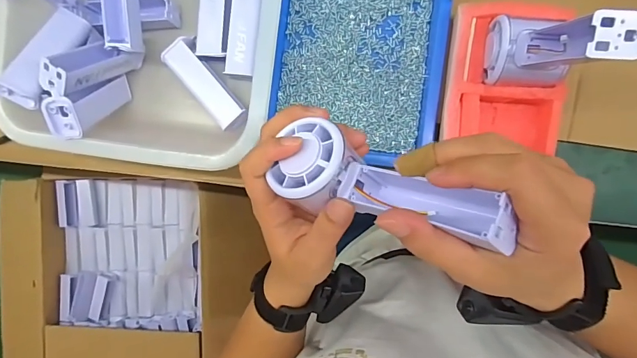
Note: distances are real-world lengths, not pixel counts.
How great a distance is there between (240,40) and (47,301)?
0.785 metres

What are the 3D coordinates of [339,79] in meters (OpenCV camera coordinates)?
(0.021, -0.101, 0.398)

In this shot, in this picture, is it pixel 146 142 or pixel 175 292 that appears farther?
pixel 175 292

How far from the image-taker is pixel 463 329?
1.107ft

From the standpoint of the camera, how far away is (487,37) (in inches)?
13.65

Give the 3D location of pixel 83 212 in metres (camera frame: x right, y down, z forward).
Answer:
(-0.518, 0.074, 0.863)

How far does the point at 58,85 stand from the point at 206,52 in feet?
0.441

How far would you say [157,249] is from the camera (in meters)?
0.854

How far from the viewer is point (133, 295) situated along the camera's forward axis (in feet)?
2.860

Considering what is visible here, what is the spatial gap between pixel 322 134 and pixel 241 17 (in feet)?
0.683

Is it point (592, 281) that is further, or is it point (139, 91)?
point (139, 91)

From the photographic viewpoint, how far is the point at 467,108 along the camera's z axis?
34.8 centimetres

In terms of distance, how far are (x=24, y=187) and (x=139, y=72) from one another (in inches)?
23.54

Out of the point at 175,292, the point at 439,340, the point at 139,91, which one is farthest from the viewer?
the point at 175,292

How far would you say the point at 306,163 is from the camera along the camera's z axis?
0.816 ft

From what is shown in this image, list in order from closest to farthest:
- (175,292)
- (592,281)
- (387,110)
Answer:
1. (592,281)
2. (387,110)
3. (175,292)

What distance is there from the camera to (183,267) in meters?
0.842

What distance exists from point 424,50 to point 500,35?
0.081 metres

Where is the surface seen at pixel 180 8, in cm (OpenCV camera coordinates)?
(-15.0, -18.5, 42.4)

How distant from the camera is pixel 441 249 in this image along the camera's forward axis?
8.15 inches

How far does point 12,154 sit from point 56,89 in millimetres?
200

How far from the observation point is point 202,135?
17.66 inches

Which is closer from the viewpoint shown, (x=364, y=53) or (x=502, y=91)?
(x=502, y=91)
